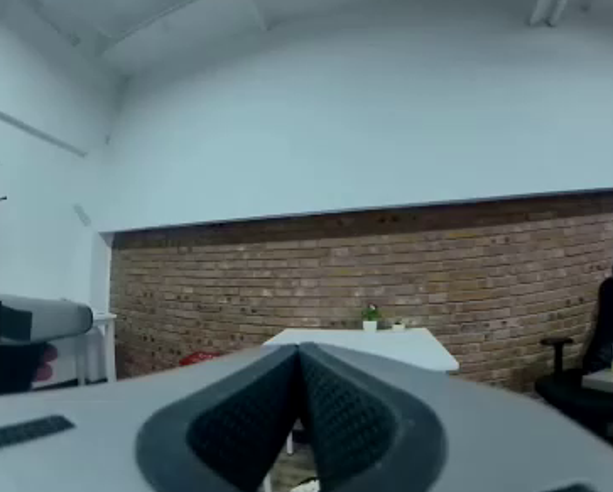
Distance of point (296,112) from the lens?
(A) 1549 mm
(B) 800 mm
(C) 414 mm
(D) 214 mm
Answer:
A
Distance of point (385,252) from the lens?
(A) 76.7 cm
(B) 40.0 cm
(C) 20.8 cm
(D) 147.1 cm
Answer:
D
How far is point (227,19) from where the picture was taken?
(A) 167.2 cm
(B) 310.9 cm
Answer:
A
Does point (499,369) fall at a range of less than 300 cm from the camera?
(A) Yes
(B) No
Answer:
A
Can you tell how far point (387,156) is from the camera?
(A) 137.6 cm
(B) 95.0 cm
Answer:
A
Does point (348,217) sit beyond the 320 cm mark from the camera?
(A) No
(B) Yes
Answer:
A
